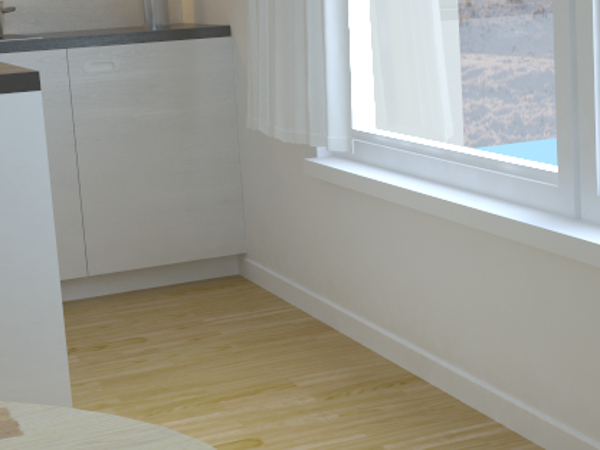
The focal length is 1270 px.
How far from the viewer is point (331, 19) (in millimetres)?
3602

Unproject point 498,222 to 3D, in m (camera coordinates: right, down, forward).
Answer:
(0.46, -0.01, 2.92)

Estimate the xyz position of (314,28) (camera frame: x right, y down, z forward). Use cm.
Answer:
(4, -57, 367)

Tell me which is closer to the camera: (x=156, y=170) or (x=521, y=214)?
(x=521, y=214)

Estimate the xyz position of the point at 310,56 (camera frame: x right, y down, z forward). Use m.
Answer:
(0.03, -0.49, 3.68)

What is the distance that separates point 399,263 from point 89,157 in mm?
1444

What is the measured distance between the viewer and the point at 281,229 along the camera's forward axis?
14.5 ft

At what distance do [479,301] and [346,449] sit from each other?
1.63 feet

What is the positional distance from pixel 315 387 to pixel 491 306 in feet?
2.08

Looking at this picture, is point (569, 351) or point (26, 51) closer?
point (569, 351)

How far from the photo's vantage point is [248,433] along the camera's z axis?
3196mm

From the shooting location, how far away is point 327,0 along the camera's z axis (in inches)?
141

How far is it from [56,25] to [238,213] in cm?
105

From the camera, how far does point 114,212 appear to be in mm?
4601

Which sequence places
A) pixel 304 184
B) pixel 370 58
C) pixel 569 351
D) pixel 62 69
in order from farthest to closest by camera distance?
pixel 62 69, pixel 304 184, pixel 370 58, pixel 569 351

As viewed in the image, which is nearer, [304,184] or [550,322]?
[550,322]

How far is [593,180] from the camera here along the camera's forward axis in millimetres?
2732

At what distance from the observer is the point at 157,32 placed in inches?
179

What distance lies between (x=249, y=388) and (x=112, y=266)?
1251 millimetres

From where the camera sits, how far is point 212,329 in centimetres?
416

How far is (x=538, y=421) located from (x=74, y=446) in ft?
6.58

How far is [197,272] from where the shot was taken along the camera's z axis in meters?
4.85

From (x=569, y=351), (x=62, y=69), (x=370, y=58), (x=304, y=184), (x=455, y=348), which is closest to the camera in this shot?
(x=569, y=351)
